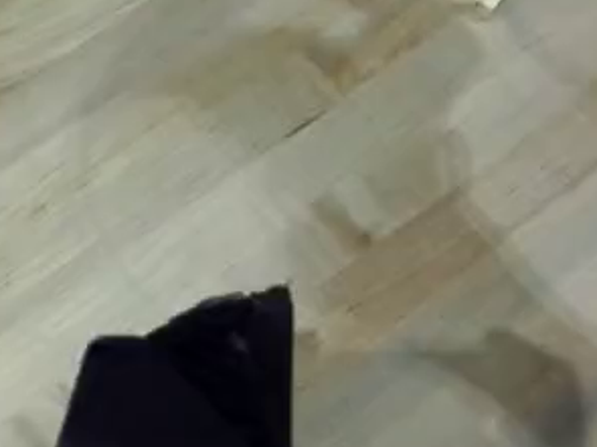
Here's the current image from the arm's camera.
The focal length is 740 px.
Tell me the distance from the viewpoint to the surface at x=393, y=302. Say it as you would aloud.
forty-five centimetres
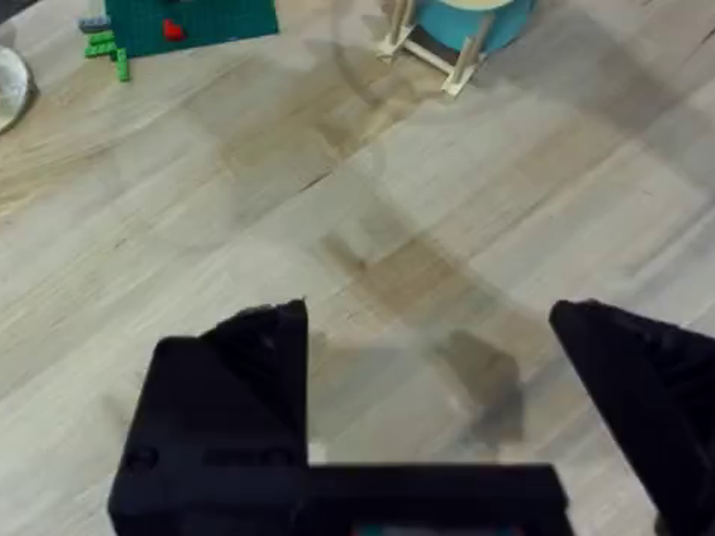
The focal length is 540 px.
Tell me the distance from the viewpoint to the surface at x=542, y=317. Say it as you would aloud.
forty-six centimetres
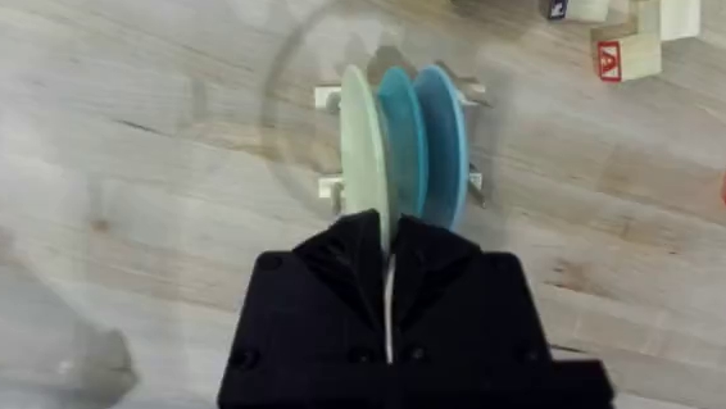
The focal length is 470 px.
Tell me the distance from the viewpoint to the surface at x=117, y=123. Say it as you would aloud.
thirty-five centimetres
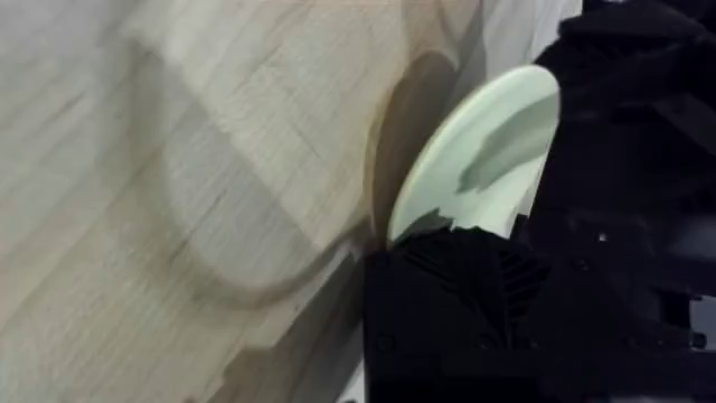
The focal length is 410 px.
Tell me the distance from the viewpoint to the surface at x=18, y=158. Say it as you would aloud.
six centimetres
